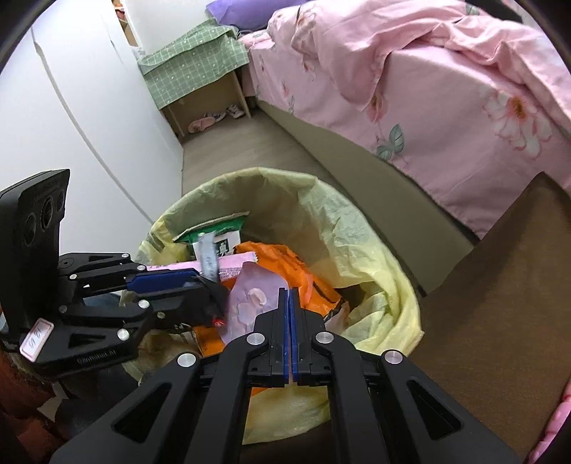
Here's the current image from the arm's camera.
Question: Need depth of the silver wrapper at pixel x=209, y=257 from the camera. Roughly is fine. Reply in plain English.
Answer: The silver wrapper at pixel x=209, y=257 sits about 17 cm away.

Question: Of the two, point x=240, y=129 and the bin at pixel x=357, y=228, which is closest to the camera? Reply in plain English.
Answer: The bin at pixel x=357, y=228 is closest.

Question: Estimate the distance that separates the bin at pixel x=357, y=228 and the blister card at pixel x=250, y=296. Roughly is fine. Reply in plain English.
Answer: Estimated: 9 cm.

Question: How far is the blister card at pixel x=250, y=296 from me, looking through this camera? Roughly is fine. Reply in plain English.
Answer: Approximately 15 cm.

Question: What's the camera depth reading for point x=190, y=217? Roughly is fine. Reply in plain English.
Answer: Around 21 cm.

